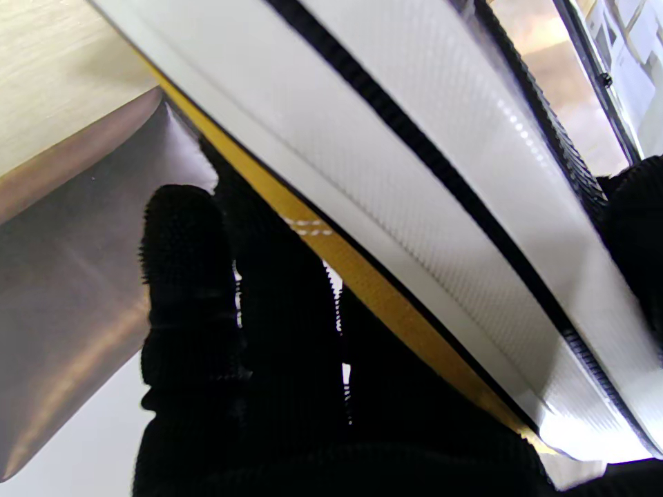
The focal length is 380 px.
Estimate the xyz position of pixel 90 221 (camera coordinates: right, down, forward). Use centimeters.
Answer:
(-28.1, -3.2, 47.0)

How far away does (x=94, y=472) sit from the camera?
451mm

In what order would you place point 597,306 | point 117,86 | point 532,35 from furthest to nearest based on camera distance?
point 532,35
point 117,86
point 597,306

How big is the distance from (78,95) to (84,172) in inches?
4.86

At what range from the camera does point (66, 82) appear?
336 mm

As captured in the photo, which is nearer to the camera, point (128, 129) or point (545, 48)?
point (128, 129)

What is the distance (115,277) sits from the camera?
1.571ft

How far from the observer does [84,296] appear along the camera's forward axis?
46.4 centimetres

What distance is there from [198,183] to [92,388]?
10.78 inches

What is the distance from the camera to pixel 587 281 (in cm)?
6.1

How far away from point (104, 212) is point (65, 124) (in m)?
0.11

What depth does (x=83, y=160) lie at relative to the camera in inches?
18.56

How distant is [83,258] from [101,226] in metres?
0.04

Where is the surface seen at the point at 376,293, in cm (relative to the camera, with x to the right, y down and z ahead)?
(0.8, 0.8, 6.7)

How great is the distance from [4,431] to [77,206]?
247 millimetres

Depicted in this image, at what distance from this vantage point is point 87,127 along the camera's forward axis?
460 millimetres

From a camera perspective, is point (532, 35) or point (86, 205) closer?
point (86, 205)

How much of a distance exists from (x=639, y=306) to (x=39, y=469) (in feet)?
1.84

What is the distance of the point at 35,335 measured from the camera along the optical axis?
44.2 centimetres

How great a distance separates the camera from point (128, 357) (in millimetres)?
484

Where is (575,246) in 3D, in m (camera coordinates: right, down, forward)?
(0.041, 0.000, 0.060)

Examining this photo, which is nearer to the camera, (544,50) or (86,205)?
(86,205)

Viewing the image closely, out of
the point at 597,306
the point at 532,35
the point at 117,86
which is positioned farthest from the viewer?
the point at 532,35
